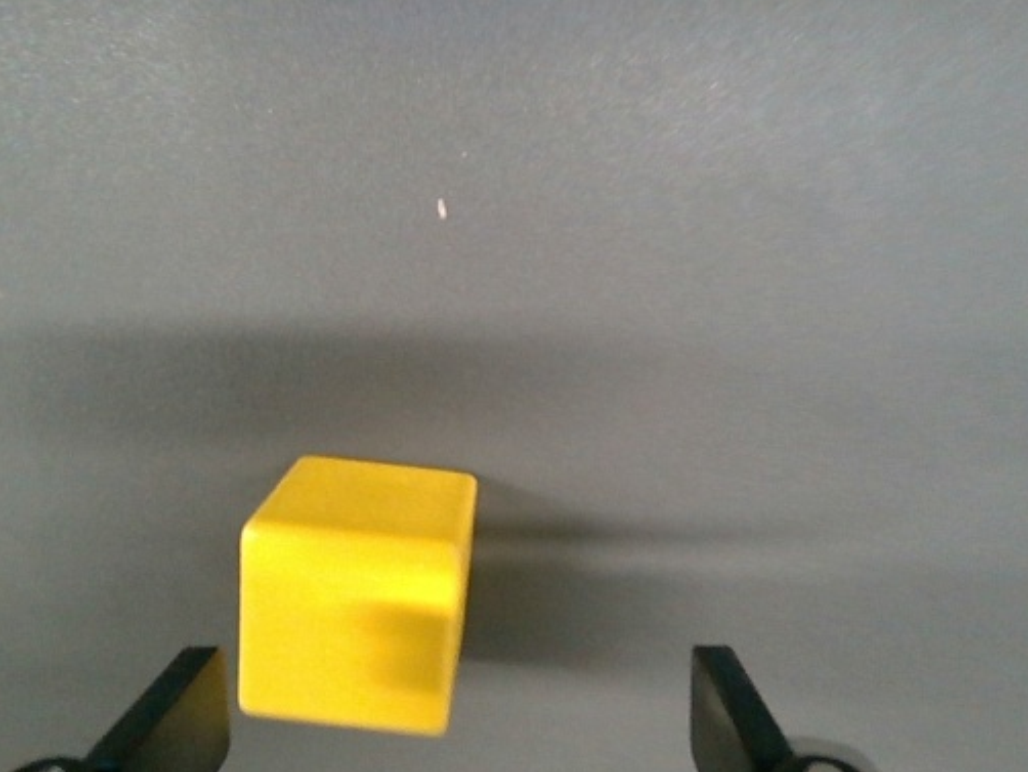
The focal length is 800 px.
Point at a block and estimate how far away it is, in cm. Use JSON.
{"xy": [355, 553], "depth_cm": 17.0}
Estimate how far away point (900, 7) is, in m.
0.19
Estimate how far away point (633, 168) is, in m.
0.20
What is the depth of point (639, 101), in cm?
19.8
